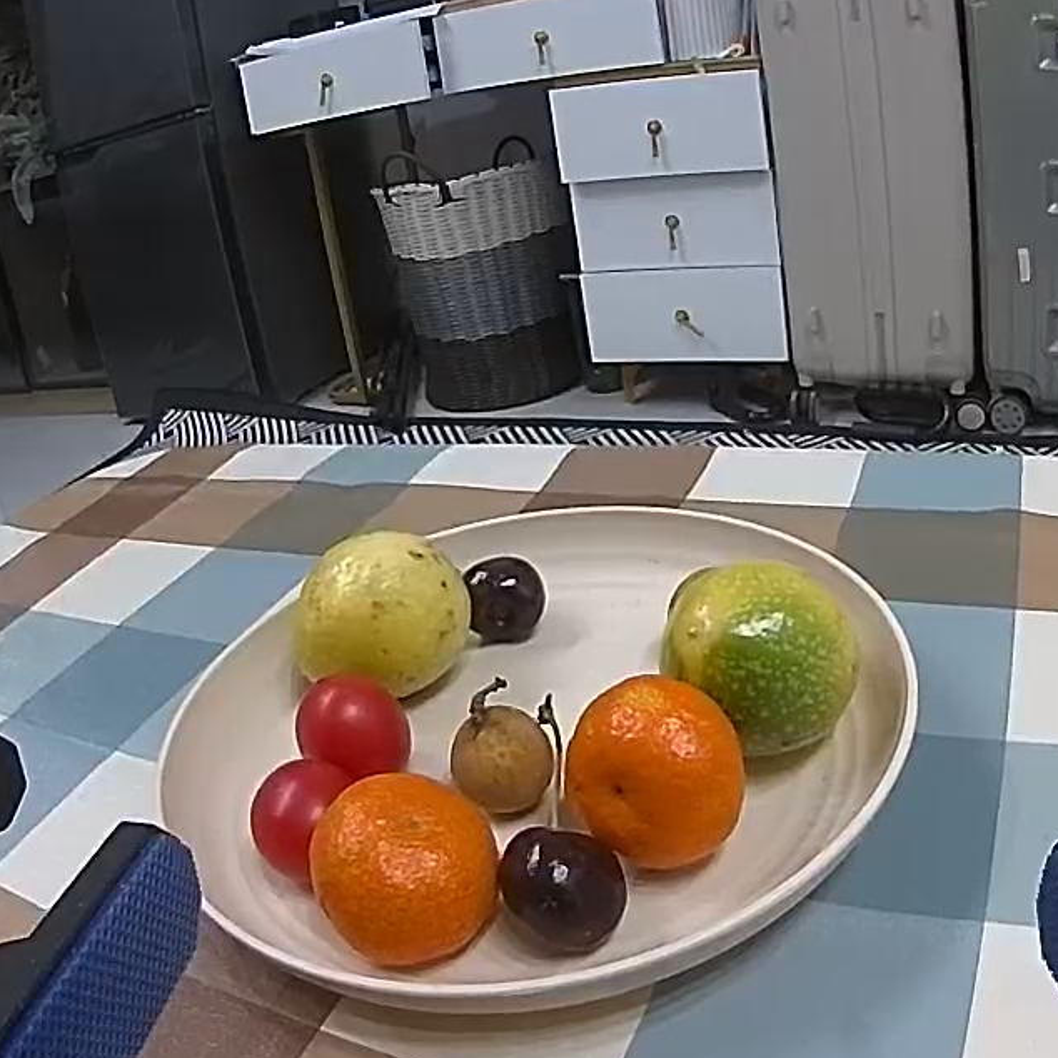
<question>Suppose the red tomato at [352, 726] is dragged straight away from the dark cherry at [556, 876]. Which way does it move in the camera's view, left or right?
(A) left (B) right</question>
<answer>(A) left</answer>
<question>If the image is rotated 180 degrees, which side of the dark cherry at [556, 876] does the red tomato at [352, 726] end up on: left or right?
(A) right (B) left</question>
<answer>(A) right</answer>
